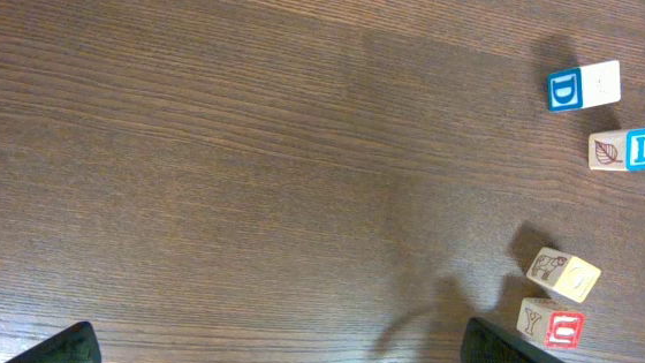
If the butterfly block seen at (560, 271) is the target, which direction of camera turn would correct the aim, right or left?
Answer: right
Which way should I slide the picture under the crop box to centre the butterfly block seen at (560, 271), right or left?
Answer: left
If a marble started at the pale beige block seen at (606, 157) and rolled straight toward the right edge of the photo, would it cross the photo's centre line?
Answer: no
With y measured downward from the top of the image, whose center has the lower y number, the pale beige block seen at (606, 157) or the butterfly block seen at (560, 271)?
Answer: the pale beige block
